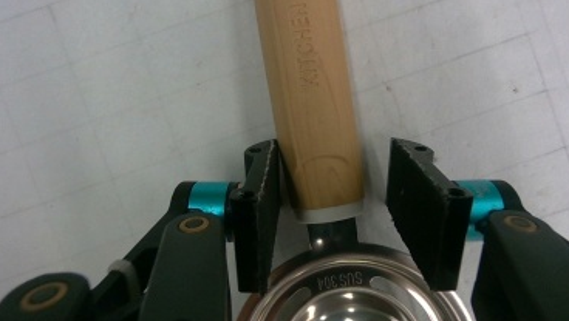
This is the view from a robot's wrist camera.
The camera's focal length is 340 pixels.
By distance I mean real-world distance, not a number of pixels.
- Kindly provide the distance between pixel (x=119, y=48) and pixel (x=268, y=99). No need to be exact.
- Approximately 50 millimetres.
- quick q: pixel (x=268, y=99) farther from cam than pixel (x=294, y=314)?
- yes
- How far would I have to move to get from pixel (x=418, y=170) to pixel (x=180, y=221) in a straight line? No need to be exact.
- Looks like 50 millimetres.
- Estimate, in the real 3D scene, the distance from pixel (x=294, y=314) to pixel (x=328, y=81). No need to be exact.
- About 59 millimetres.
